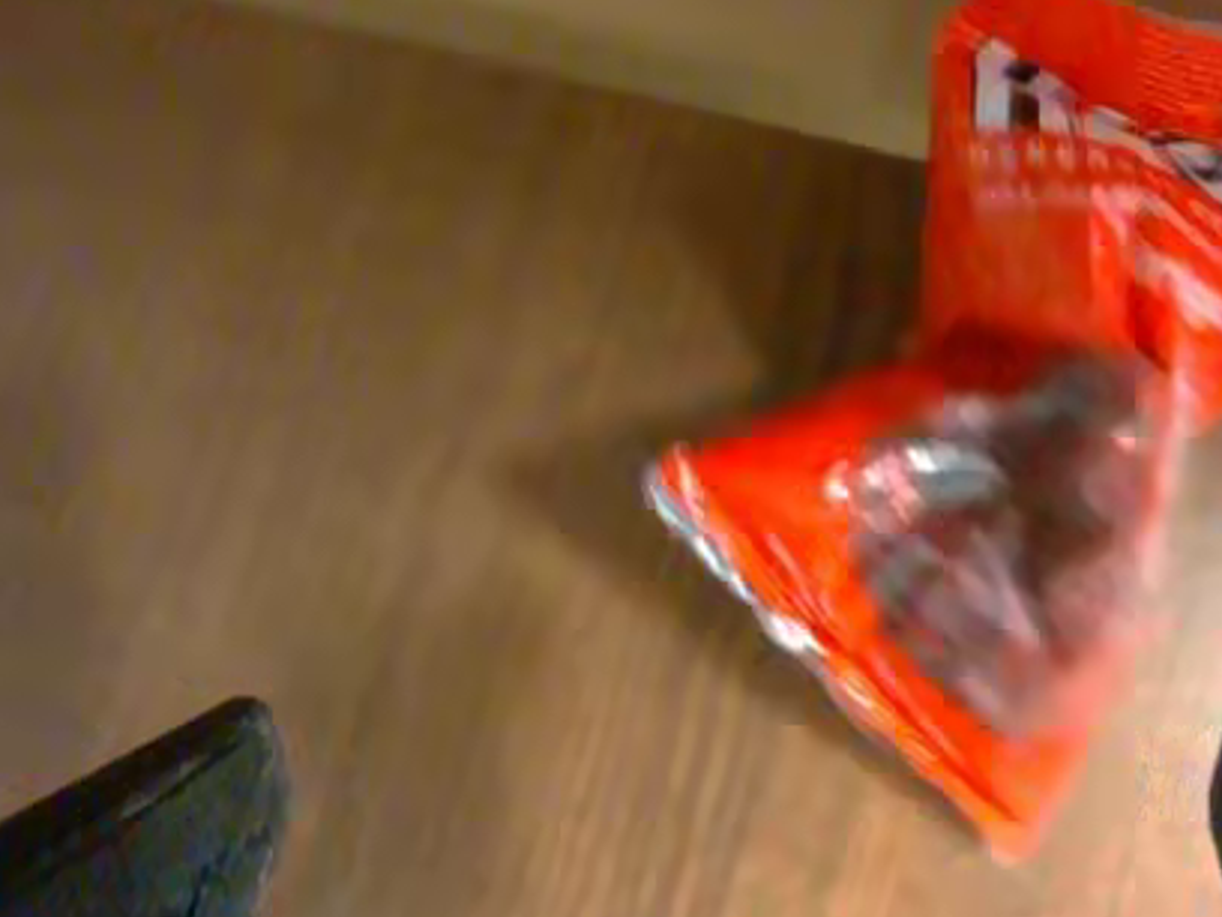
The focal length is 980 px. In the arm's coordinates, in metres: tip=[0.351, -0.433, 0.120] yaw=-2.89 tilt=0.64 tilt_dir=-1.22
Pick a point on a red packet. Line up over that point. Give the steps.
Red packet: pixel (1202, 238)
Spot straight below the gripper: (785, 671)
Error right in the image: about 0.077 m
Error up in the image: about 0.079 m
Image right, in the arm's axes = (cos(yaw), sin(yaw)) = (cos(-2.89), sin(-2.89)) = (-0.969, -0.249)
Image up, in the arm's axes = (-sin(yaw), cos(yaw)) = (0.249, -0.969)
Move = error right * image right + error up * image up = 0.077 * (-0.969, -0.249) + 0.079 * (0.249, -0.969) = (-0.055, -0.096) m
New position = tip + move = (0.351, -0.433) + (-0.055, -0.096) = (0.296, -0.529) m
Length of the move = sqrt((-0.055)^2 + (-0.096)^2) = 0.111 m
Lined up to begin with (within 0.02 m)? 0.111 >= 0.02, so no
